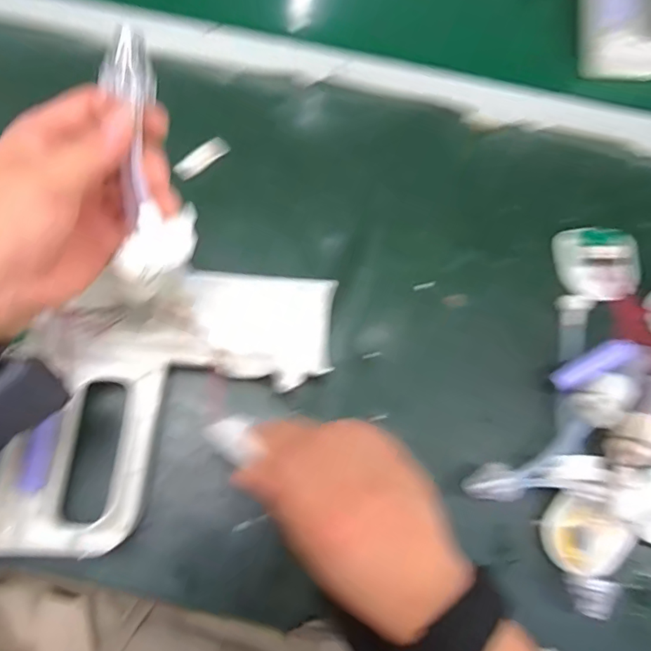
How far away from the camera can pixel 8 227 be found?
18.9 cm

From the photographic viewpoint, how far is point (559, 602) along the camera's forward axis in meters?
0.336

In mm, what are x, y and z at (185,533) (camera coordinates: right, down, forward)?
(-94, 137, 301)

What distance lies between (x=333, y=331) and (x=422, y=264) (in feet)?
0.286

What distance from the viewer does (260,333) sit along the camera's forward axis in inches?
12.87

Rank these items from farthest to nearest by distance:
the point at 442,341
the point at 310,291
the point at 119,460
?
the point at 442,341, the point at 310,291, the point at 119,460

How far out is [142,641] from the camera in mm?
355

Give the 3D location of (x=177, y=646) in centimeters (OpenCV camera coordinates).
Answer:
(-11.9, 25.7, 36.0)

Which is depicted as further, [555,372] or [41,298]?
[555,372]

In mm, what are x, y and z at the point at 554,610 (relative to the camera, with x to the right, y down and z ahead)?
(147, 189, 336)

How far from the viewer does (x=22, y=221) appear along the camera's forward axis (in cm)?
19.1

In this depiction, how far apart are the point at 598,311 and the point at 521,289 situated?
0.177 feet

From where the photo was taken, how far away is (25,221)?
192 mm

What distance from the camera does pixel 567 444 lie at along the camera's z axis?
0.354 meters

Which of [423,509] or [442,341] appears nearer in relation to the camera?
[423,509]

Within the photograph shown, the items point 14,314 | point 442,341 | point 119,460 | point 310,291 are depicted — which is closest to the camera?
point 14,314

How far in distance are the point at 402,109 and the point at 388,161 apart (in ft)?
0.163

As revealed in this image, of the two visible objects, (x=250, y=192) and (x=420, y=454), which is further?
(x=250, y=192)

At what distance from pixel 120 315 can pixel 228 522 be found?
156 millimetres

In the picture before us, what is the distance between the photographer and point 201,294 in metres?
0.317

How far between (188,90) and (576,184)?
32.0 cm

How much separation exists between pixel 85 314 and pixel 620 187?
1.425 feet

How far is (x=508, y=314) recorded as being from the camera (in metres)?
0.389
